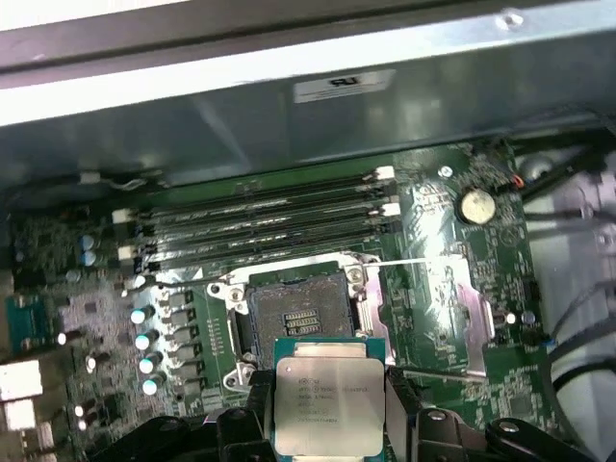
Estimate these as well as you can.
Q: What's the z-distance of the cpu at (326, 402) from the camera? (in cm) Just the number.
A: 14.7
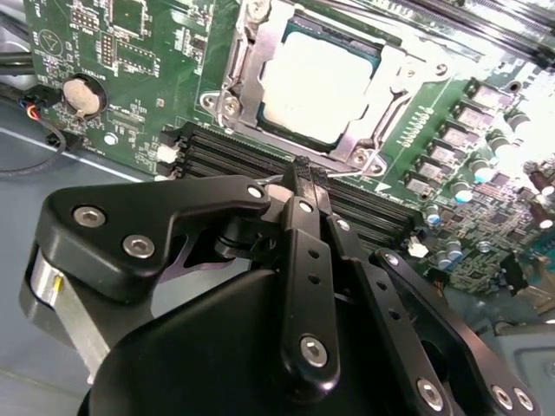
Q: What's the z-distance of the coin battery at (81, 96) from the camera? (in cm) Just the number.
A: 18.1
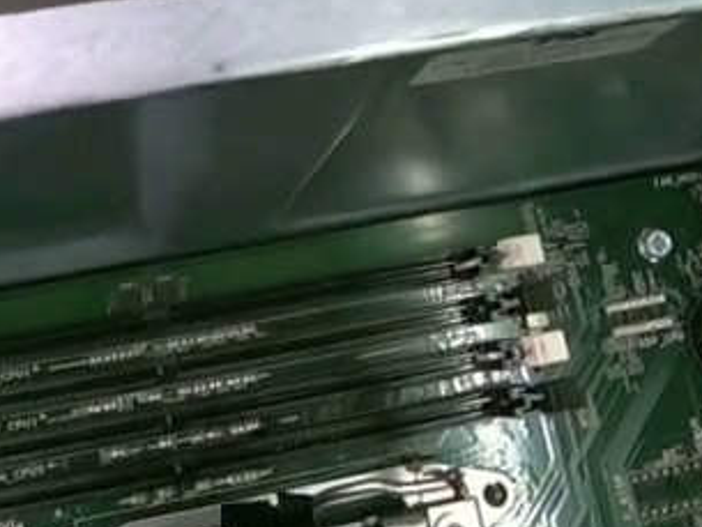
Q: What's the z-distance of the spot at (235, 277) from the camera? (in cm) Just the number.
A: 20.3
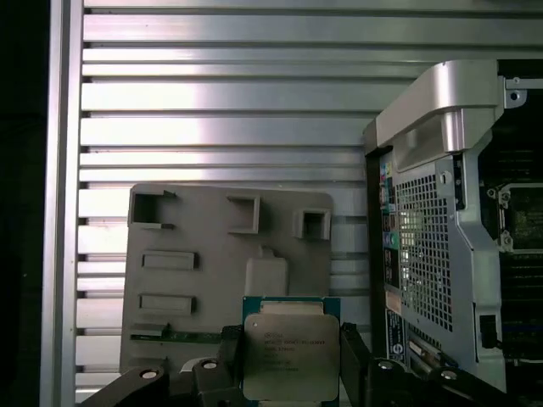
Q: What's the z-distance of the spot at (181, 125) from the camera? (in cm) Just the number.
A: 37.4
